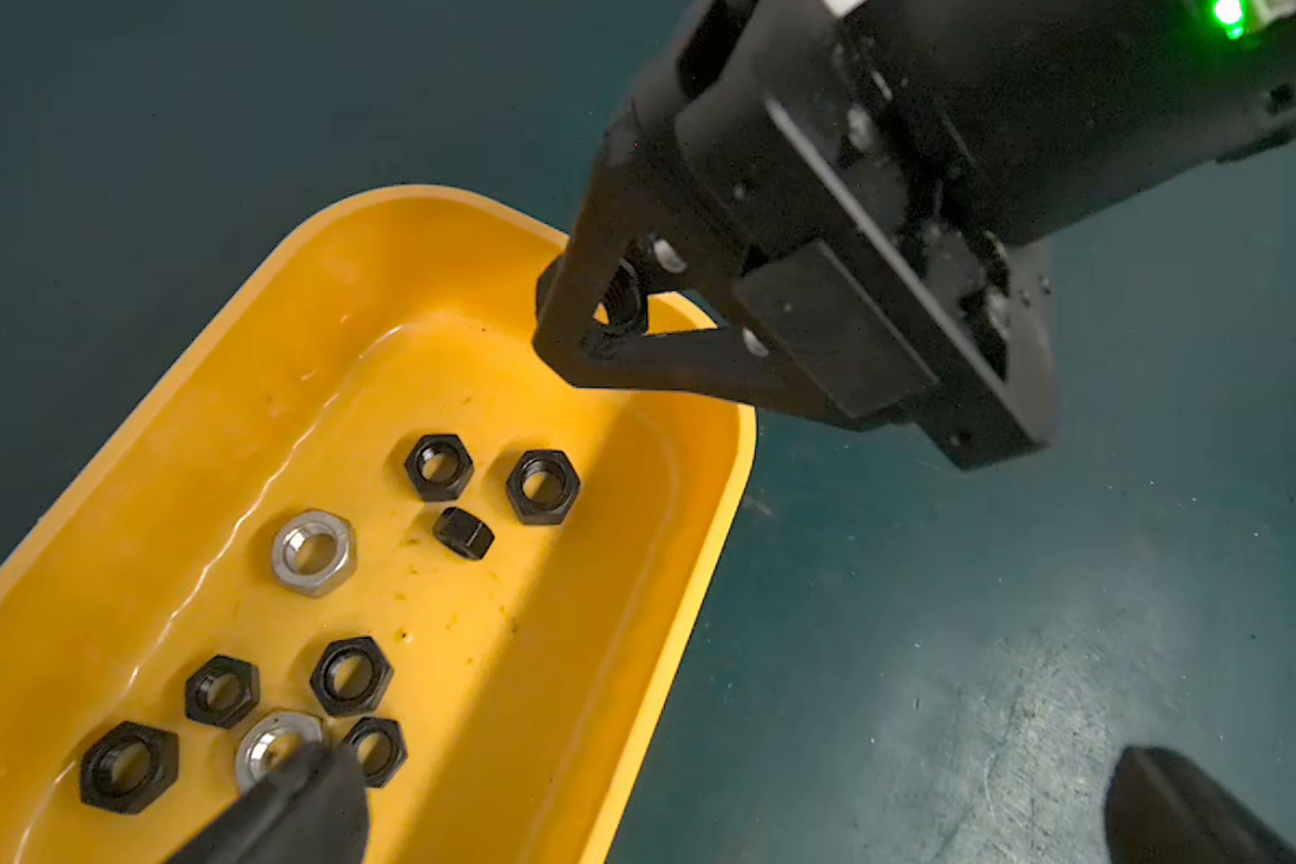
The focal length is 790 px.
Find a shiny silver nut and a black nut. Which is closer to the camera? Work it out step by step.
Shiny silver nut: at (313, 555), depth ≈ 26.8 cm
Black nut: at (131, 766), depth ≈ 23.2 cm
Comparison: 23.2 < 26.8
Closer: black nut
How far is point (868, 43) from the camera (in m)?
0.112
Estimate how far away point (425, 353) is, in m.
0.309
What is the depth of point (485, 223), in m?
0.276
